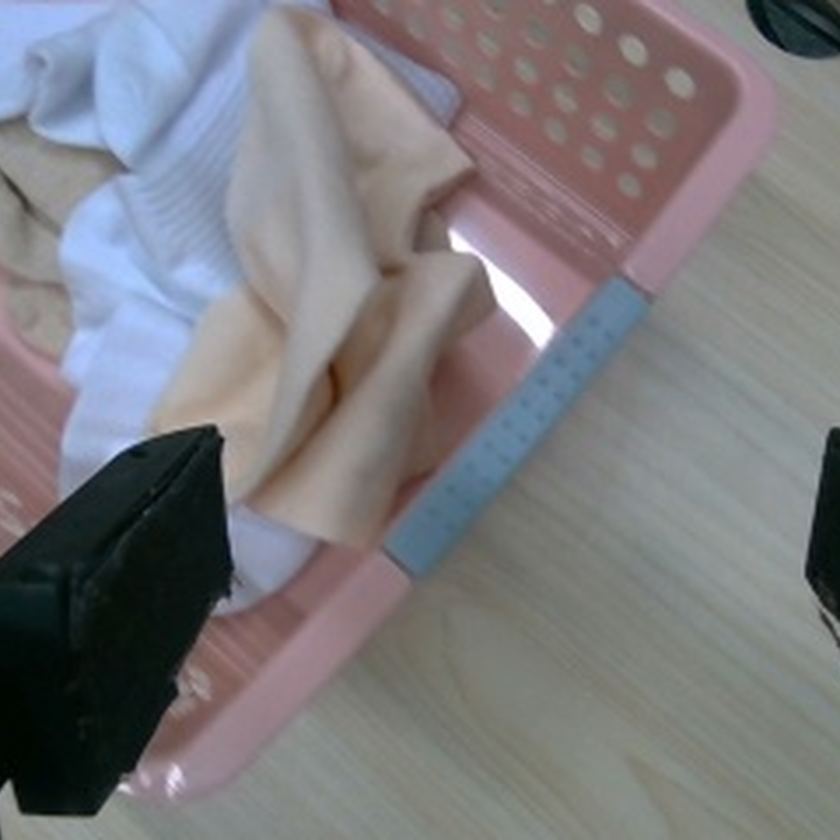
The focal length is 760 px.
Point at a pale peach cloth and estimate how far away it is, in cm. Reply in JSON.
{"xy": [323, 341], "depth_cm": 18.2}
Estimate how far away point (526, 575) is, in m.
0.234
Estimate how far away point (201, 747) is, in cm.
14.3
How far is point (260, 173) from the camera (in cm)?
20.5
